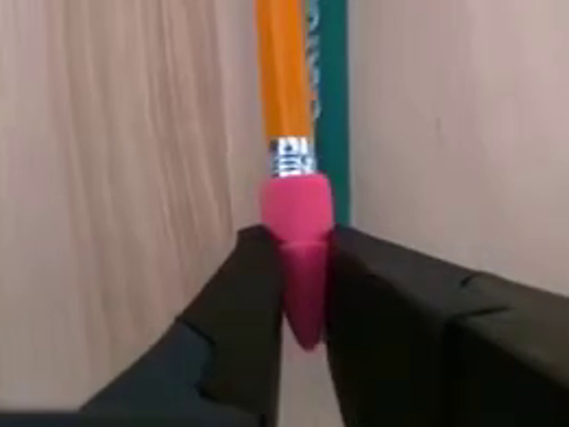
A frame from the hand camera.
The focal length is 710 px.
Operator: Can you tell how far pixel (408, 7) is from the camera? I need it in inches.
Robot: That's 5.1 inches.
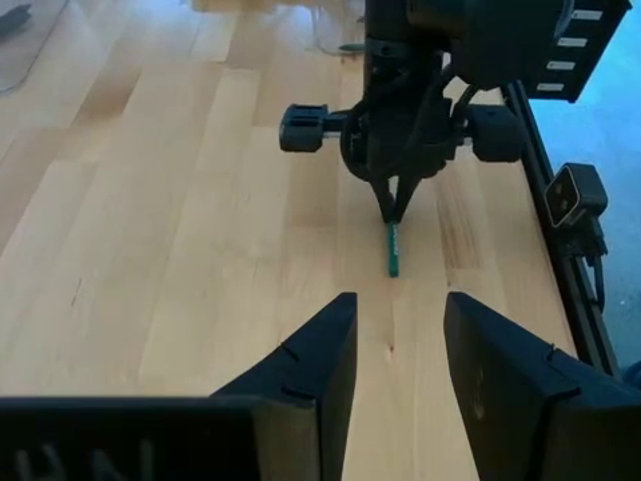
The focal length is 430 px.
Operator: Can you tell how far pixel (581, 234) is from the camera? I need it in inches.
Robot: That's 13.5 inches.
